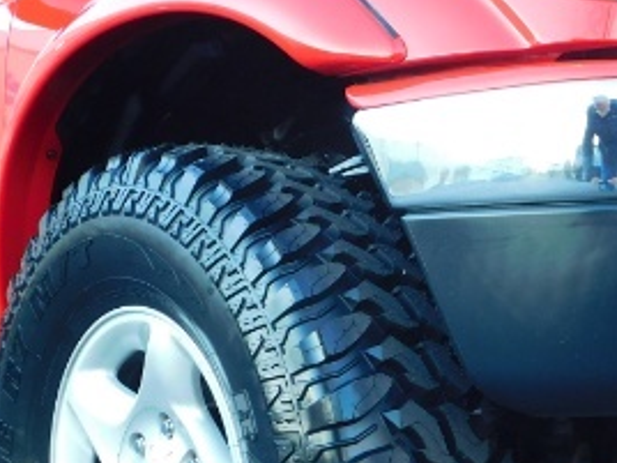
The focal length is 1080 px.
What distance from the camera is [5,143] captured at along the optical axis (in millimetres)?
1922

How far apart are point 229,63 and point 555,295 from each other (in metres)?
0.89

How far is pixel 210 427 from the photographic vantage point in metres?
1.43

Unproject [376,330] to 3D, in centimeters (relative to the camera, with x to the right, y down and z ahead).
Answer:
(8, 11, 121)

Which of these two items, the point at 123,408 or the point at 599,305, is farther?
the point at 123,408

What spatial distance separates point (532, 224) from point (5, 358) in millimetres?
945

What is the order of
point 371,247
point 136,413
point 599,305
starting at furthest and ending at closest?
point 136,413
point 371,247
point 599,305

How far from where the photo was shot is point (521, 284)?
3.69ft

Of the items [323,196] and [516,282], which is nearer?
[516,282]

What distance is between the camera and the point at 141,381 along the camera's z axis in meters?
1.58

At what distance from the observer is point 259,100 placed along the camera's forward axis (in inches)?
74.5

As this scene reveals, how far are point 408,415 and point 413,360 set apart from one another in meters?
0.07

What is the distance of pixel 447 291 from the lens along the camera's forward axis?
46.5 inches

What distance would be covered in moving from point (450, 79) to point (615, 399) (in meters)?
0.40

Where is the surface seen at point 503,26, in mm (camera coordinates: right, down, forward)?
(218, -229, 1191)

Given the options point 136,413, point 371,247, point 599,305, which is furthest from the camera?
point 136,413

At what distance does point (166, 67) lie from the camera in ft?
6.08

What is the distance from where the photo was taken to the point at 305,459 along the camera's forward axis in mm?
1164

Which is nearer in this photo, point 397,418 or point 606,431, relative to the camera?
point 397,418

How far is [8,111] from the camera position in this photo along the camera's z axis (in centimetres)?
201

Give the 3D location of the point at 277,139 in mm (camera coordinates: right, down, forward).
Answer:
(-53, -161, 1887)

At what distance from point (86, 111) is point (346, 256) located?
843 mm

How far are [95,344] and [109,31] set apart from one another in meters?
0.48
